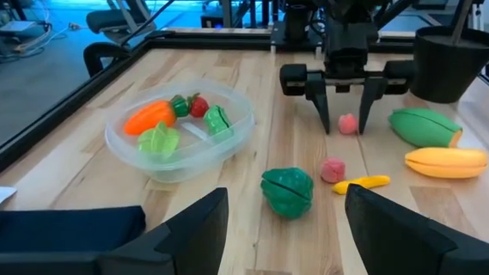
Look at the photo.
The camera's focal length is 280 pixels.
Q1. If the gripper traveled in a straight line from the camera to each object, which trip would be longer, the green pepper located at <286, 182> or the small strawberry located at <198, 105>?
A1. the small strawberry

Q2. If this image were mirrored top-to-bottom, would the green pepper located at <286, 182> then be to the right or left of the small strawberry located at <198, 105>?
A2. right

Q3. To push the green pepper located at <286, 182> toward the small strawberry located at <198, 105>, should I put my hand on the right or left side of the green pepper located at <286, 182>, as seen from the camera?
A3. right

